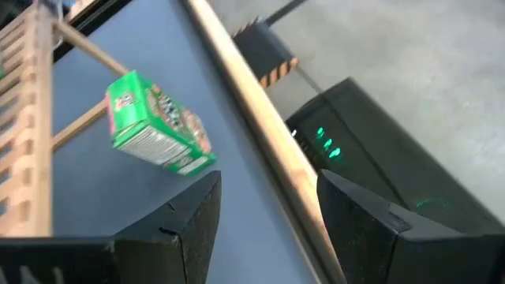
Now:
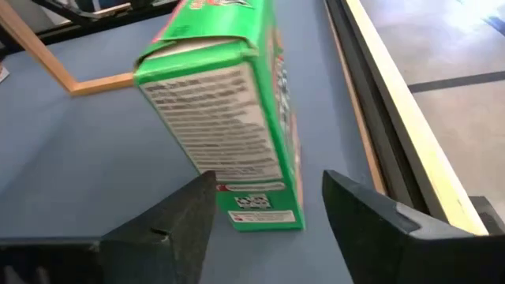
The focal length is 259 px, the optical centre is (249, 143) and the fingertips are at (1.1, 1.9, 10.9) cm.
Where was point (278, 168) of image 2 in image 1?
[183, 145]
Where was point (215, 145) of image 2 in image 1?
[154, 151]
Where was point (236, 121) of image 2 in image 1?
[156, 141]
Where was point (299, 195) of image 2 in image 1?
[206, 149]
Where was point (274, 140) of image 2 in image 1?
[174, 137]
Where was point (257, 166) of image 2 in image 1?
[174, 149]
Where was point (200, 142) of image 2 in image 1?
[148, 153]
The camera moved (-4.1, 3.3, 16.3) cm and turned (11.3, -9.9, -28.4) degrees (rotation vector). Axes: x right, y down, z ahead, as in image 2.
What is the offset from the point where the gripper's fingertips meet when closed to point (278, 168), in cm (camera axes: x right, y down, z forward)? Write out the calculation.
Match in image 1: (183, 145)
Lens distortion: small
With the camera's turn undone = (183, 145) rotated by (-11.3, 9.9, 28.4) degrees = (222, 173)
Shift in x = 222 - 278 = -56 px
Pixels from centre = 222 - 249 = -27 px
Depth = (focal length × move right - pixels from centre × move ahead) / shift = (259 × (-4.1) - (-27) × 16.3) / (-56) = (-1061.9 - (-440.1)) / (-56) = -621.8 / (-56) = 11.1 cm
Right of the camera = (x - centre x) × depth / focal length = (278 - 249) × 11.1 / 259 = 1.2 cm
Down from the camera = (y - centre y) × depth / focal length = (168 - 143) × 11.1 / 259 = 1.1 cm
Offset = (right, down, depth) - fingertips = (1.2, 1.1, 11.1) - (1.1, 1.9, 10.9) = (0.1, -0.8, 0.2) cm
Between the fingers? yes
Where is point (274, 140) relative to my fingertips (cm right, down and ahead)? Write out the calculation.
Match in image 1: (174, 137)
Lens distortion: small
With the camera's turn undone = (174, 137) rotated by (-11.3, 9.9, 28.4) degrees = (218, 162)
Shift in x = 218 - 274 = -56 px
Pixels from centre = 218 - 249 = -31 px
Depth = (focal length × move right - pixels from centre × move ahead) / shift = (259 × (-4.1) - (-31) × 16.3) / (-56) = (-1061.9 - (-505.3)) / (-56) = -556.6 / (-56) = 9.9 cm
Right of the camera = (x - centre x) × depth / focal length = (274 - 249) × 9.9 / 259 = 1.0 cm
Down from the camera = (y - centre y) × depth / focal length = (140 - 143) × 9.9 / 259 = -0.1 cm
Offset = (right, down, depth) - fingertips = (1.0, -0.1, 9.9) - (1.1, 1.9, 10.9) = (-0.1, -2.0, -1.0) cm
Between the fingers? no
